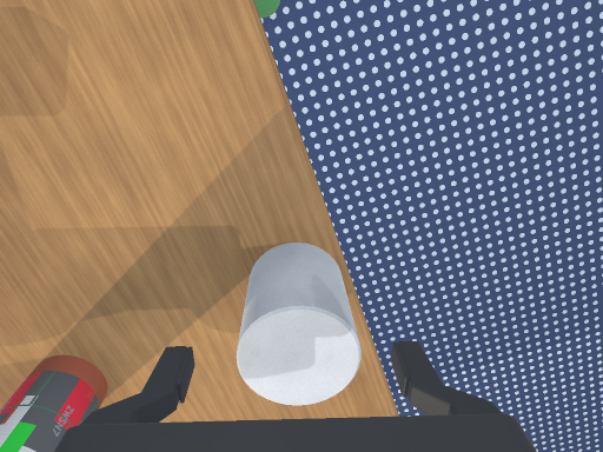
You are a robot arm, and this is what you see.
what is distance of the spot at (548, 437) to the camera Around 145.6 cm
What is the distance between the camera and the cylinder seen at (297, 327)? Around 18.2 cm
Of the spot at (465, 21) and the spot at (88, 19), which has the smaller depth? The spot at (88, 19)
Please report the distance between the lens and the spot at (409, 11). Around 90.8 cm
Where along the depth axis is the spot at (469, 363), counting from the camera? Around 130.9 cm
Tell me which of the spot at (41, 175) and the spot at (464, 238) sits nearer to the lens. The spot at (41, 175)
